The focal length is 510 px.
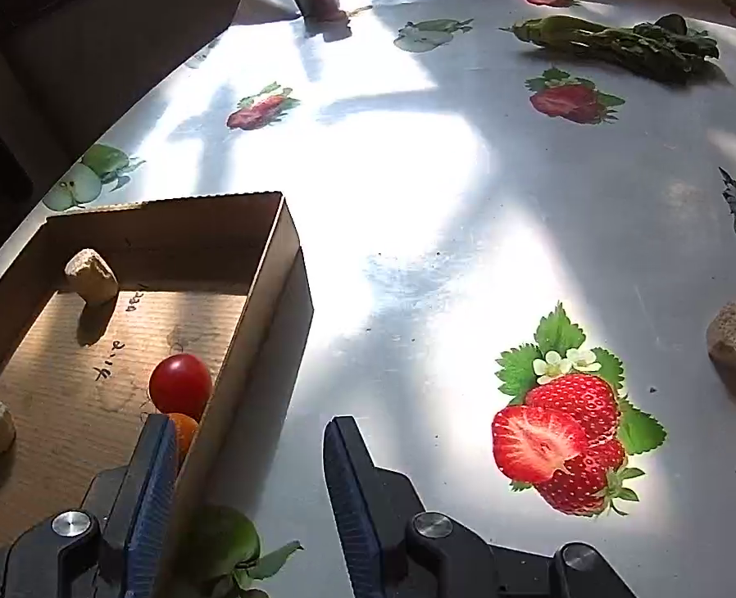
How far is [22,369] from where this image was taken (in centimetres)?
26.2

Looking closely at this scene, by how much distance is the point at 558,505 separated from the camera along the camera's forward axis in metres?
0.167

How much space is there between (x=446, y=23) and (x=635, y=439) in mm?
445

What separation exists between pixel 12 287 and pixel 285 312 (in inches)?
8.01

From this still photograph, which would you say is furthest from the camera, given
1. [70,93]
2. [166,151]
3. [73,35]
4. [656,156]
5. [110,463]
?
[70,93]

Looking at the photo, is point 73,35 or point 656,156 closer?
point 656,156

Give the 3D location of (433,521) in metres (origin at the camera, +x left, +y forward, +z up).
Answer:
(-0.013, 0.081, -0.038)

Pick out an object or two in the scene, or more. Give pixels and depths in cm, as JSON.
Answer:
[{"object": "fruit-printed white table", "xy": [419, 224], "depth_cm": 27.6}]

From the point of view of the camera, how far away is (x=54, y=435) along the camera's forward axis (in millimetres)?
222

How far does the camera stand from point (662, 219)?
24.1cm

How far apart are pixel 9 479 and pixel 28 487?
0.72 inches

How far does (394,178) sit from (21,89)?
6.129 ft

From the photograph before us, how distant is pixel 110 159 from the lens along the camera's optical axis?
40.2 cm

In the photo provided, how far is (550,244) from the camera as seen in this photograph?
24.7 centimetres

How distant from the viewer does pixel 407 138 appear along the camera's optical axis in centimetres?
33.3

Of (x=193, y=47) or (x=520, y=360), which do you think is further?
(x=193, y=47)

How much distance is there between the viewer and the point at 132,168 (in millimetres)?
402

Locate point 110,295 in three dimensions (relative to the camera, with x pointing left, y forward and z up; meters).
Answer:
(0.159, 0.283, 0.002)
